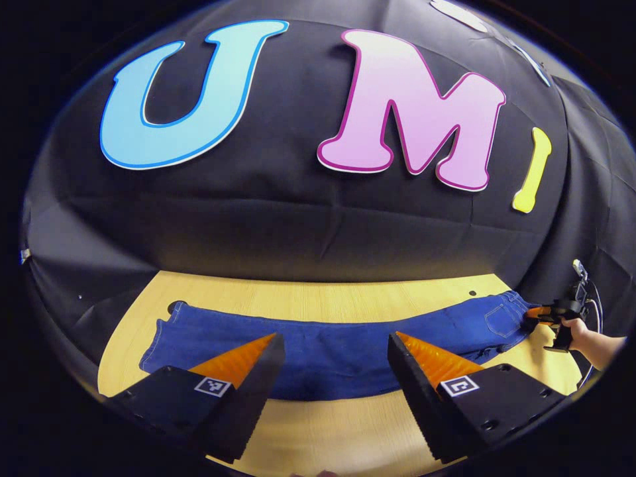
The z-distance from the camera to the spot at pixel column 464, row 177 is 31.8 cm.
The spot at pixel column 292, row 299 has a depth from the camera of 49.6 cm.
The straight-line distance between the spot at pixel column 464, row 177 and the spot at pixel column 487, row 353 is 43.4 cm.
